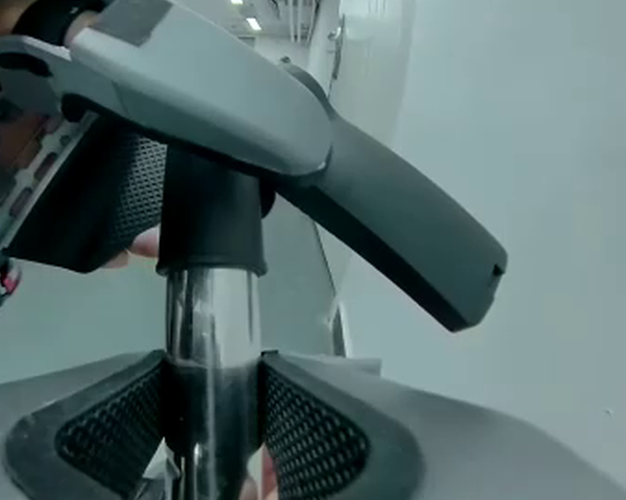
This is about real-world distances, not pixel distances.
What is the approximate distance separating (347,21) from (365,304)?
135.5 centimetres

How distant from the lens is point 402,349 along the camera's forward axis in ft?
1.874

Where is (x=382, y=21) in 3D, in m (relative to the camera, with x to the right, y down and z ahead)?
(0.272, -0.697, 0.746)

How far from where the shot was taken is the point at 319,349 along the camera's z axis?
3.132ft

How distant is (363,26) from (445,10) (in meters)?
0.654

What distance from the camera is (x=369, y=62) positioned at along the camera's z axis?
890 mm

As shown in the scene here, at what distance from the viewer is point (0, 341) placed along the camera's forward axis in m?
0.524

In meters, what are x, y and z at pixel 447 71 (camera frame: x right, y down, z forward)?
(0.268, -0.309, 0.462)

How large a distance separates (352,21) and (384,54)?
0.571 metres

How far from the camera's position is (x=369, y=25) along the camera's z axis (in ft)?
2.858

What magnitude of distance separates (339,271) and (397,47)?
80.7cm

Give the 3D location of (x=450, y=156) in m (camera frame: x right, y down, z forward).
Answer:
(0.244, -0.150, 0.473)

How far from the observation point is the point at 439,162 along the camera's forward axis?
1.660ft

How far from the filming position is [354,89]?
107.7 centimetres

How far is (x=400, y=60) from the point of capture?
65.1 cm

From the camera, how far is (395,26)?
0.662 metres

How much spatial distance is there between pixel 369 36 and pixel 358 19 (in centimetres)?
23.1
